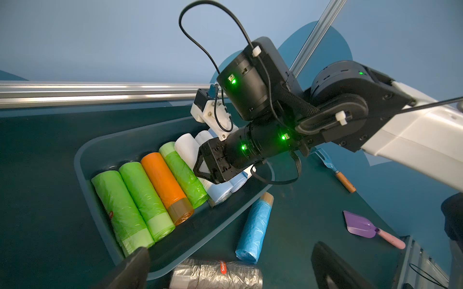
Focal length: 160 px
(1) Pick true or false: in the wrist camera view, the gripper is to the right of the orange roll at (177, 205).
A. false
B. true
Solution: B
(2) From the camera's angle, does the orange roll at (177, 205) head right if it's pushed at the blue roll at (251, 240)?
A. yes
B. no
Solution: A
